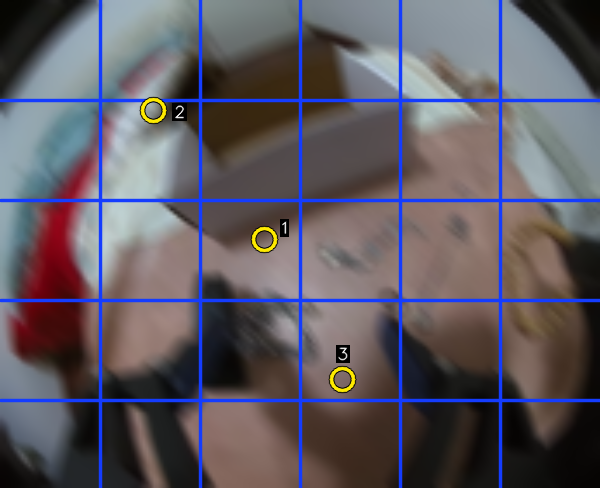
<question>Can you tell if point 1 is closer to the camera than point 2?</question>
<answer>yep</answer>
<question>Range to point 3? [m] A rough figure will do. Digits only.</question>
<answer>0.13</answer>
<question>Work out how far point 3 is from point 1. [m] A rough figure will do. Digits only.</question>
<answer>0.12</answer>
